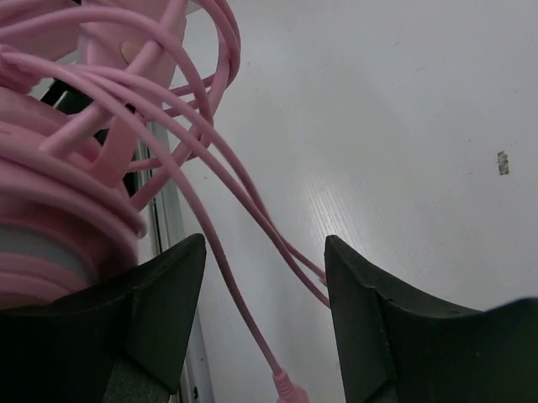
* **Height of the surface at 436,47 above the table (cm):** 0.0
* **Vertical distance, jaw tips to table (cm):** 22.6
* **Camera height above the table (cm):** 36.2
